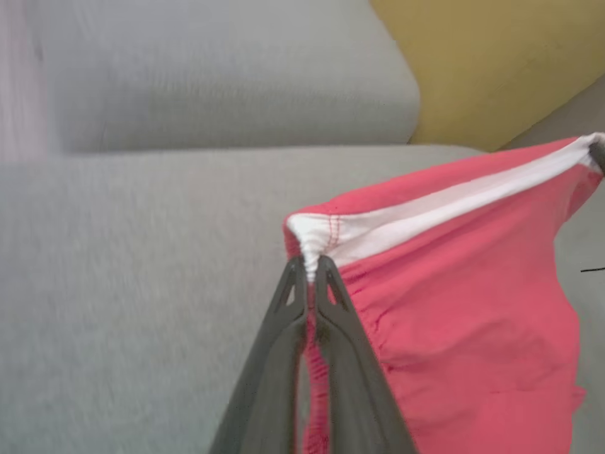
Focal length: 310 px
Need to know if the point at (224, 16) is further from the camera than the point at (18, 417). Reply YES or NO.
YES
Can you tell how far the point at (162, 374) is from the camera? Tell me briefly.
It's about 16.4 centimeters away.
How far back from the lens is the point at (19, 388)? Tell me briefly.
The camera is 13.8 centimeters from the point at (19, 388).
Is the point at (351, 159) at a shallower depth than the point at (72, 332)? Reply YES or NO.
NO
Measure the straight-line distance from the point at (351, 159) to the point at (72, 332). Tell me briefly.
I get 28.9 centimeters.
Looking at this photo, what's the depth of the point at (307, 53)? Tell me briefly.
Its depth is about 46.4 centimeters.
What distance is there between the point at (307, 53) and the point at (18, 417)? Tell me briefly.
About 49.7 centimeters apart.
